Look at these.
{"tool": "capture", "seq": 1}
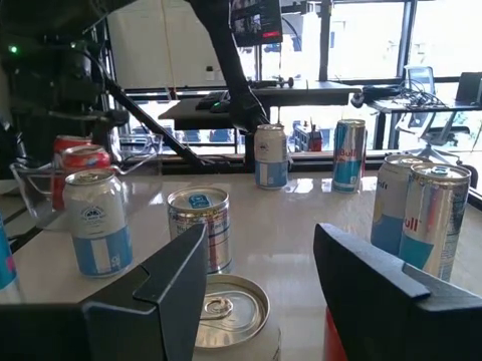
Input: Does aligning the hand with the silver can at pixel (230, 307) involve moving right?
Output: No
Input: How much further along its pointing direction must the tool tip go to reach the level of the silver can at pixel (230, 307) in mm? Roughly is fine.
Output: 35 mm
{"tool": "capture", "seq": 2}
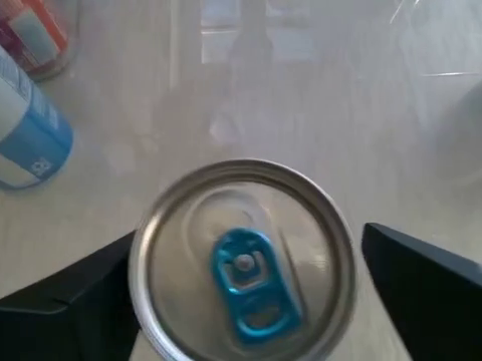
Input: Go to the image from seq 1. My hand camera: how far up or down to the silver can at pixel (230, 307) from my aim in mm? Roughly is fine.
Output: 61 mm down
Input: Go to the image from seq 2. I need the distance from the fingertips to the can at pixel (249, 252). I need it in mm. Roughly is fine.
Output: 35 mm
